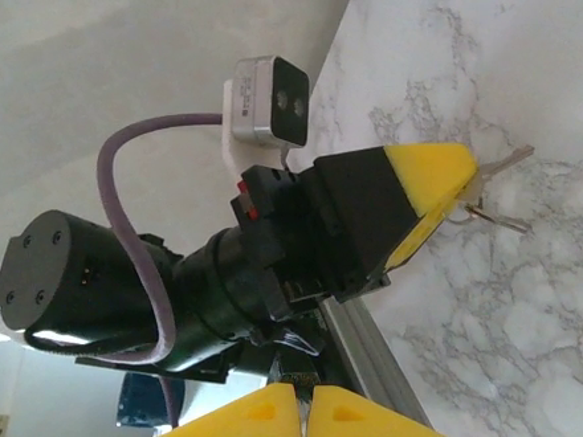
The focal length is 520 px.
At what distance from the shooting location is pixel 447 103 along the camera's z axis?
13.57 inches

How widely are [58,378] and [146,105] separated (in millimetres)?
1632

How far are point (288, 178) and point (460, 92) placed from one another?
15.4cm

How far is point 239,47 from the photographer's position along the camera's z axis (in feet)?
2.058

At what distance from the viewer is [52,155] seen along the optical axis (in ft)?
2.106

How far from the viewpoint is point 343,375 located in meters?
0.392

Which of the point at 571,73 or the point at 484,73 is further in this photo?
the point at 484,73

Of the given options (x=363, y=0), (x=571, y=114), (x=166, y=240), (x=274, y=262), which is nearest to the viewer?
(x=274, y=262)

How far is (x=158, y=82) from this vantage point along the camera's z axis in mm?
627

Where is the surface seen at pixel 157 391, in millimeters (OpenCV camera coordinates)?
(-201, 259, 784)

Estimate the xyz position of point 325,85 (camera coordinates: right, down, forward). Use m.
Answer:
(0.037, -0.144, 0.563)

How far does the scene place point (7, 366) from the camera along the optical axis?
6.186 ft

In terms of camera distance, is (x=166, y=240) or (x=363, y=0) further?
(x=166, y=240)

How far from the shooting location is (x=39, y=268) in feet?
0.767

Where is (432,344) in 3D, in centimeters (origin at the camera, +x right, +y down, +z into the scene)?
(8.2, 7.4, 30.4)

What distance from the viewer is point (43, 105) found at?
61.1cm

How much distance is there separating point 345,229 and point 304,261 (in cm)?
2.3

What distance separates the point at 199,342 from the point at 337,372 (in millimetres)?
161

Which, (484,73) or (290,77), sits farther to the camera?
(484,73)

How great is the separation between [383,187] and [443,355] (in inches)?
4.79

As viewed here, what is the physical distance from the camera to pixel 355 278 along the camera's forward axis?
23.3 centimetres

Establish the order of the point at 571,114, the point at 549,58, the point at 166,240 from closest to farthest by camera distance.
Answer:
the point at 571,114 < the point at 549,58 < the point at 166,240

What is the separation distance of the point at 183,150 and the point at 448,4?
401 mm
